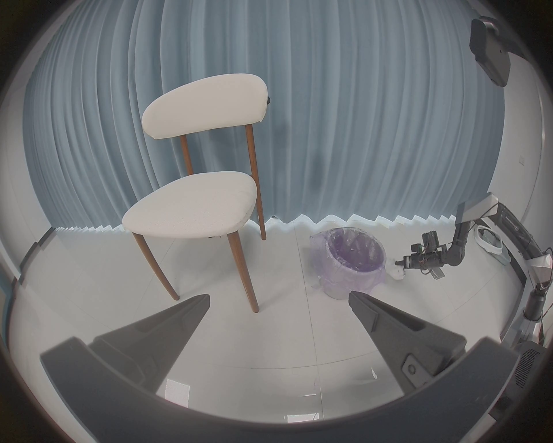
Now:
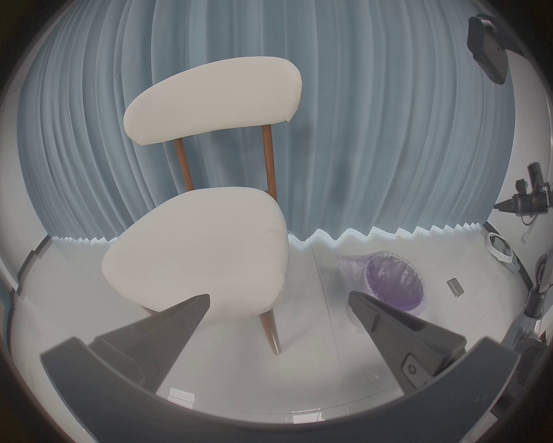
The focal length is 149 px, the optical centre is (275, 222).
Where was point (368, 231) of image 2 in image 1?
[347, 217]
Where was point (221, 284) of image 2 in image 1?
[206, 217]
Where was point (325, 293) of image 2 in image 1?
[303, 265]
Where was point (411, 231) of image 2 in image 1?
[392, 219]
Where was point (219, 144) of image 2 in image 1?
[215, 140]
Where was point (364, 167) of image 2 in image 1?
[338, 158]
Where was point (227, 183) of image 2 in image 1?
[220, 170]
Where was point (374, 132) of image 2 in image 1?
[346, 127]
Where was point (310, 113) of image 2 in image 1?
[285, 114]
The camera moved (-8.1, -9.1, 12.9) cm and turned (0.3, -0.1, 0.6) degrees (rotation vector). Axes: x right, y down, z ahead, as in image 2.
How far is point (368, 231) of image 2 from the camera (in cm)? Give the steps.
Match in image 1: (347, 217)
Lens distortion: too large to triangulate
Depth ~ 83.4 cm
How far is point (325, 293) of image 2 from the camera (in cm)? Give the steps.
Match in image 1: (303, 265)
Lens distortion: too large to triangulate
Depth ~ 61.2 cm
